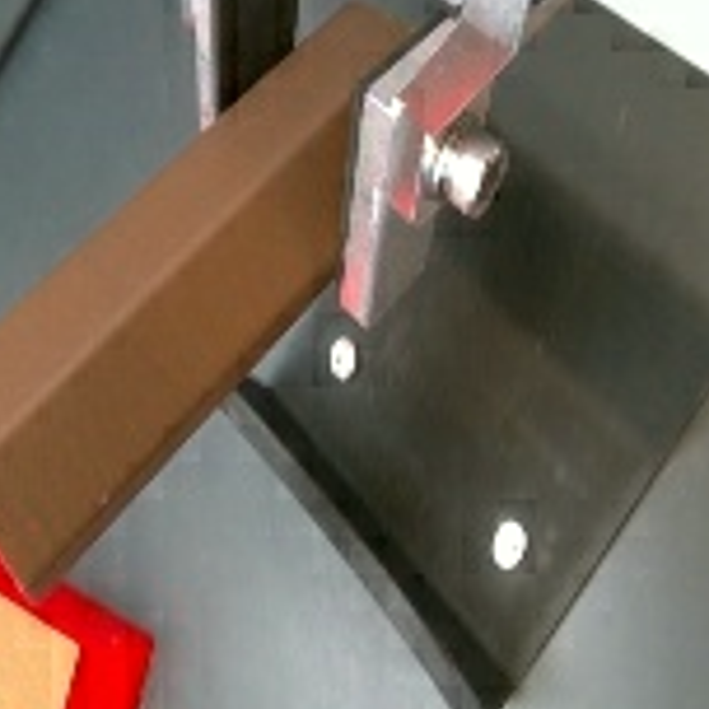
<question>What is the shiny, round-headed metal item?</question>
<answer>A bolt or screw</answer>
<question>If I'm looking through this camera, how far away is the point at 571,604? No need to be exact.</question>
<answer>about 24 centimetres</answer>
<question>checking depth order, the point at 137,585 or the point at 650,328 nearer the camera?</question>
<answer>the point at 650,328</answer>
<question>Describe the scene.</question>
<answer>A brown rectangular bar runs diagonally from the left towards a shiny metal bracket with a bolt through it. Beneath the bracket is a dark plate with two bright round spots, resting on a grey surface. A bright red object with a tan patch sits in the bottom left corner.</answer>
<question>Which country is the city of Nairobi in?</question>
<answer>Nairobi is in Kenya.</answer>
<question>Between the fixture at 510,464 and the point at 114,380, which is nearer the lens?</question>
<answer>the point at 114,380</answer>
